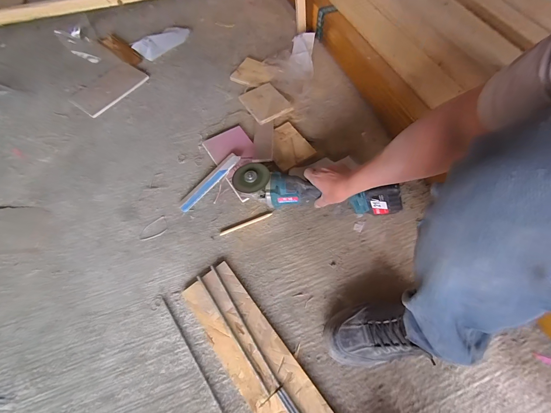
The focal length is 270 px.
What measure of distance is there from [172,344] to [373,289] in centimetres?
42.3

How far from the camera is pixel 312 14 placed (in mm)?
954

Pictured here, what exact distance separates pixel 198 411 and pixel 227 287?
0.705ft

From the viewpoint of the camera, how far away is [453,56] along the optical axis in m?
0.596

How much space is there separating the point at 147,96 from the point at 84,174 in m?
0.318

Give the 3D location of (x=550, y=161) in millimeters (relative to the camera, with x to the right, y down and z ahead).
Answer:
(148, -24, 145)

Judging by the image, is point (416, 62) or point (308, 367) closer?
point (308, 367)

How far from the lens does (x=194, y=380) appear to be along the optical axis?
496mm

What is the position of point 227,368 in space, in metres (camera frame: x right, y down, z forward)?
(-0.090, 0.302, 0.499)

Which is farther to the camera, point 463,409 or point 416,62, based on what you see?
point 416,62

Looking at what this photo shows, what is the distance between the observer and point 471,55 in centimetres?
59.3

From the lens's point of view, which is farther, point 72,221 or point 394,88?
point 394,88

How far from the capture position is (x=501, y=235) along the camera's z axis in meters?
0.163

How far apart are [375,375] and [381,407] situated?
0.157ft

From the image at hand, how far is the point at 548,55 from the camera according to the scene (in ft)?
0.632

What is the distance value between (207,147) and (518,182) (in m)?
0.688

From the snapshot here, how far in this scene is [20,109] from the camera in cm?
85.6

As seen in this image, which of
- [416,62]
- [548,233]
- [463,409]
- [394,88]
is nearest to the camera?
[548,233]

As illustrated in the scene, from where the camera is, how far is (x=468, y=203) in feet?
0.576

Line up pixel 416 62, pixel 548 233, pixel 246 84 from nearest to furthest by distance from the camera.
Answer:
pixel 548 233
pixel 416 62
pixel 246 84

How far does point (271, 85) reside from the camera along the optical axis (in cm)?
84.8

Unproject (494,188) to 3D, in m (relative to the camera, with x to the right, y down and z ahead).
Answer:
(0.132, -0.011, 0.161)

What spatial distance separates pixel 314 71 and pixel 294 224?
0.551 metres
